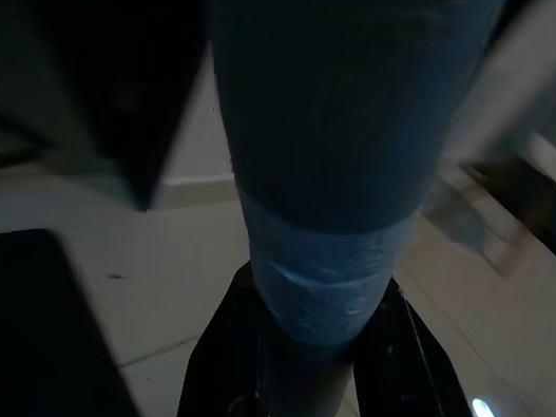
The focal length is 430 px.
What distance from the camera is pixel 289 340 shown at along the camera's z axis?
2.92 inches

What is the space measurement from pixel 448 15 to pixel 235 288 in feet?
0.186

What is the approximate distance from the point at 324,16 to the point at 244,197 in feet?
0.082

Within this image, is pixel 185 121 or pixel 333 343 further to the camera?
pixel 185 121

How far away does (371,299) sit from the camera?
0.220 ft

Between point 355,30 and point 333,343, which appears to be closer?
point 355,30

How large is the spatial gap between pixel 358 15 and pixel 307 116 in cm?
1.2

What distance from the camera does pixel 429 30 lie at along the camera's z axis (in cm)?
4.5

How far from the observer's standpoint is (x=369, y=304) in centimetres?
6.8

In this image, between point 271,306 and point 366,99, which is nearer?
point 366,99

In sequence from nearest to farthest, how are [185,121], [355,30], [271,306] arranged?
[355,30], [271,306], [185,121]

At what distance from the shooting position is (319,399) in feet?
0.289

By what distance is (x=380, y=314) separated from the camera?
75mm

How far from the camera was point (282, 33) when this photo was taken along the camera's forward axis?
4.7 cm

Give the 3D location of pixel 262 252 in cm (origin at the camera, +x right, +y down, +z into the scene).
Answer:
(-0.2, 0.6, 6.3)

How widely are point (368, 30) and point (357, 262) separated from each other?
0.029 metres

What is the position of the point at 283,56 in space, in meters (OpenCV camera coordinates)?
(0.001, -0.017, 0.048)

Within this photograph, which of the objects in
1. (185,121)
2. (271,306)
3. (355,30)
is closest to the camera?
(355,30)

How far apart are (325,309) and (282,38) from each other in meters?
0.039

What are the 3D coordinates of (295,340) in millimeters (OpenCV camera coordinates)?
(3, 23, 73)

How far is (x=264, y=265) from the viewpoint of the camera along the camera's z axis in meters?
0.065

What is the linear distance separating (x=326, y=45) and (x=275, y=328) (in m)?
0.048

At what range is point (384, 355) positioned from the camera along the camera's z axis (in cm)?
6.9
